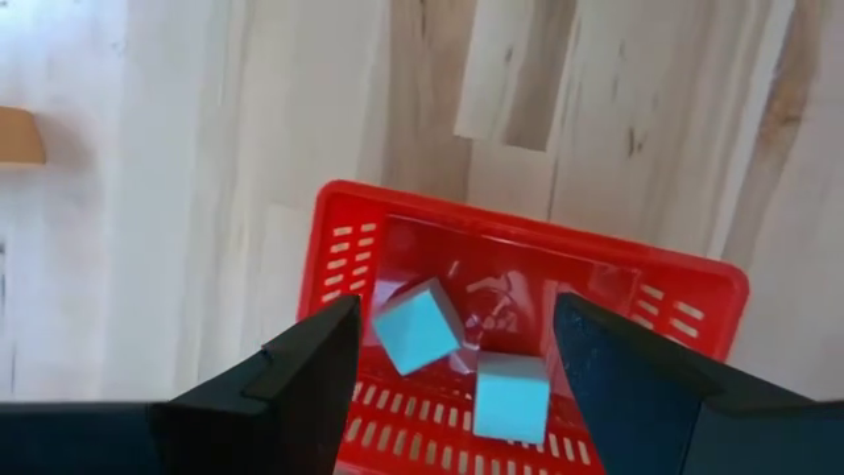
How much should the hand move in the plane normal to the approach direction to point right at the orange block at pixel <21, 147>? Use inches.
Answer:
left: 8.9 and up: 1.0
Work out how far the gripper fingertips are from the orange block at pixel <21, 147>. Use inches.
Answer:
10.4
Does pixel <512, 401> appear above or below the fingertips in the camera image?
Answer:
below
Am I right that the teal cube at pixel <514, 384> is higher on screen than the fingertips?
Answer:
no
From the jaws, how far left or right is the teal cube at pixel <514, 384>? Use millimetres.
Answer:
right: 29
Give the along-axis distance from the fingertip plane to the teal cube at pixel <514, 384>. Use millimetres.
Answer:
57
